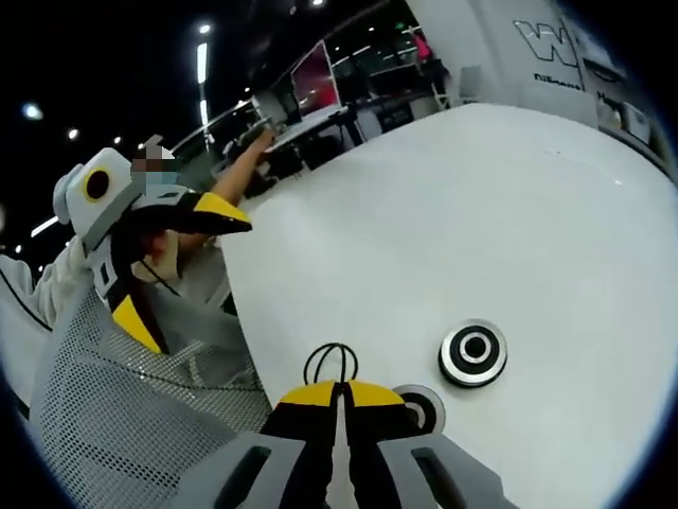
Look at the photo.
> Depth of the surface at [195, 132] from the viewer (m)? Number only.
2.883
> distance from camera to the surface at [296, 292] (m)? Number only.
0.229
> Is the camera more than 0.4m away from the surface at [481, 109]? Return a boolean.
true
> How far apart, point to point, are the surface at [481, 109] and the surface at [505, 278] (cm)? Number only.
85.3
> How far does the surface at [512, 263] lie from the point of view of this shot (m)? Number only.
0.152
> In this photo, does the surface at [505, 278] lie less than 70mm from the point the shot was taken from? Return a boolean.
false
